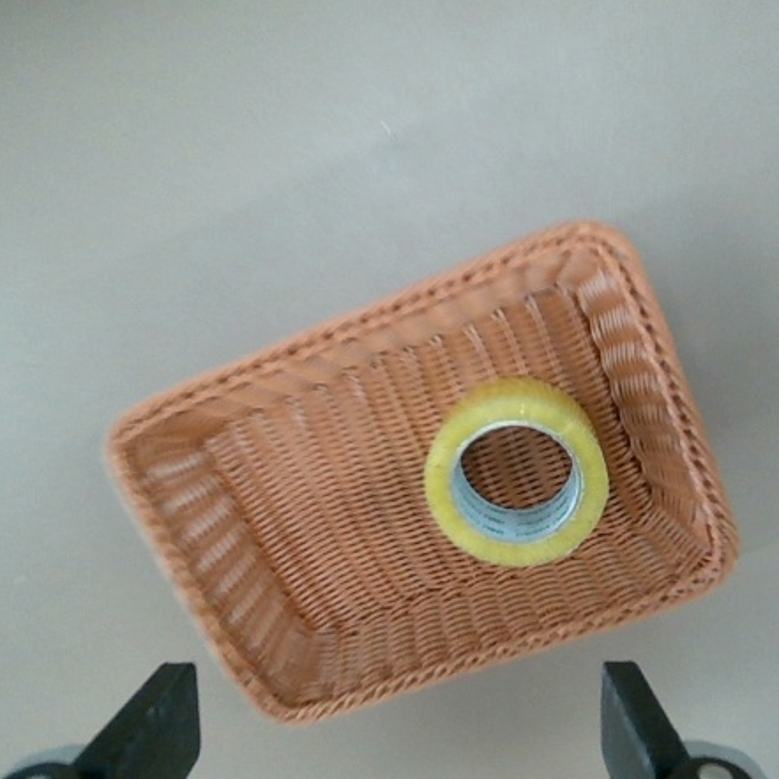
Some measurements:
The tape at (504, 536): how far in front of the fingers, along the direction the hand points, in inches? about 10.5 in
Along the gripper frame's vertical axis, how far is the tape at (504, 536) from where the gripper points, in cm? down: 3.5 cm
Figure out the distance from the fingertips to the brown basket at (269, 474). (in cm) about 33.2 cm
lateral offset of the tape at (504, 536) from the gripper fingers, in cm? right: 4.7 cm
